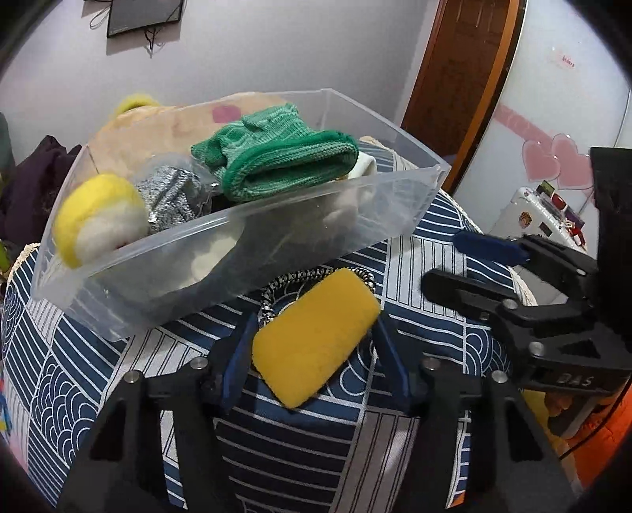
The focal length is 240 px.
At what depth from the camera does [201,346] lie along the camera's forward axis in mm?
122

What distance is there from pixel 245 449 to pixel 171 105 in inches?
58.89

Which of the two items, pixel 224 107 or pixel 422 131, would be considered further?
pixel 422 131

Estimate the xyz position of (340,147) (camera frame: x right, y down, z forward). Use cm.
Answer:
(1.0, -4.4, 9.2)

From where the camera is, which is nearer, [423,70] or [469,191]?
[469,191]

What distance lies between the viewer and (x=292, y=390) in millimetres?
90

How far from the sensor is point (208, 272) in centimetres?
11.1

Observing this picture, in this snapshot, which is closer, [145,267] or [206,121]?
[145,267]

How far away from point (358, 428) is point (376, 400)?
0.76 inches

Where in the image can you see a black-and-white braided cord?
[316, 276]

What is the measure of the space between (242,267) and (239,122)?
85mm

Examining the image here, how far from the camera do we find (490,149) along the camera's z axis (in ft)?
2.975

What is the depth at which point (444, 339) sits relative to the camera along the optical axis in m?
0.144

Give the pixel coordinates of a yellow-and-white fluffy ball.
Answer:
(98,217)

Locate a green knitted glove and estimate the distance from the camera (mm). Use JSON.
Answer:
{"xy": [276, 161], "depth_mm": 84}

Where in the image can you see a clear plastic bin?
(276, 236)

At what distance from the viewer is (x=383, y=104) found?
1787mm

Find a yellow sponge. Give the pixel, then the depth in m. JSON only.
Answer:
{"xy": [316, 336], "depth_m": 0.095}

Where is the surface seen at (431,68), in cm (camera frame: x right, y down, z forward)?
(97.8, -159.6, 144.0)

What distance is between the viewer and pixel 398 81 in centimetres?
164.6

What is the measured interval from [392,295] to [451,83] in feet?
6.973

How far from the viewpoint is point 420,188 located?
145 millimetres
